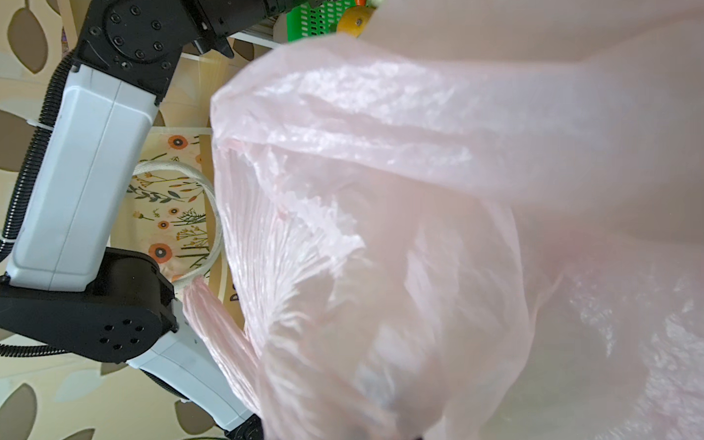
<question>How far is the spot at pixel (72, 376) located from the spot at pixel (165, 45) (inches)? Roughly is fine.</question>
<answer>around 28in</answer>
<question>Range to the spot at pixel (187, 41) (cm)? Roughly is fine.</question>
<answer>around 26cm</answer>
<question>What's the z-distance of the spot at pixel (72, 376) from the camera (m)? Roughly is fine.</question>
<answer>around 0.70m</answer>
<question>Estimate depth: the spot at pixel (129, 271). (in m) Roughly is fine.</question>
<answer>around 0.36m</answer>
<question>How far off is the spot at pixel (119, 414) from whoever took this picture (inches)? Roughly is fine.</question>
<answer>around 29in</answer>
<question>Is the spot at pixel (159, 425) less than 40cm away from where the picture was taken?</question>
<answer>no</answer>
